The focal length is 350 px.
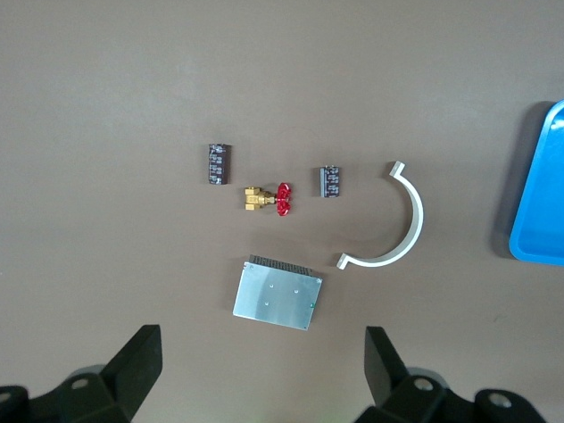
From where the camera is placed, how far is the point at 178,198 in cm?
56.7

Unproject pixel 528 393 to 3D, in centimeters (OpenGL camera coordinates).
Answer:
(48.0, -35.3, -66.0)

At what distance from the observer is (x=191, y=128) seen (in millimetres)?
544

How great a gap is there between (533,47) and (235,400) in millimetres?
784

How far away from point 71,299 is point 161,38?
459 millimetres

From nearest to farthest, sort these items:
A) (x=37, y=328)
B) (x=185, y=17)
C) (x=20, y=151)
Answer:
(x=185, y=17), (x=20, y=151), (x=37, y=328)

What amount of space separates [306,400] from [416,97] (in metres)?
0.575

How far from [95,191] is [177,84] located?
0.714 feet

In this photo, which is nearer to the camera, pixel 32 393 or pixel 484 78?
pixel 484 78

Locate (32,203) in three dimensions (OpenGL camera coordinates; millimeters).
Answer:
(-407, 12, -563)

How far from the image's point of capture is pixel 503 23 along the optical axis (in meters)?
0.520

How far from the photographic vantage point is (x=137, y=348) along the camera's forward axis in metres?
0.128

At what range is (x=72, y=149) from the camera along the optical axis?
0.546 m

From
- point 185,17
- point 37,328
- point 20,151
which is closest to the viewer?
point 185,17

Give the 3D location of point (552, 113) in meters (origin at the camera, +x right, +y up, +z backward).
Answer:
(0.410, 0.148, -0.517)

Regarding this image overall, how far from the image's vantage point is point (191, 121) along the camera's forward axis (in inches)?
21.32

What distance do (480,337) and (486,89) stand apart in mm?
440

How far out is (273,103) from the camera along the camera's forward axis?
21.21 inches

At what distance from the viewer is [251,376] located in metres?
0.640

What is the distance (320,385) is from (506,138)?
0.541 m

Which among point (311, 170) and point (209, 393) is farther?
point (209, 393)

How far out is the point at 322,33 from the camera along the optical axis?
518 mm
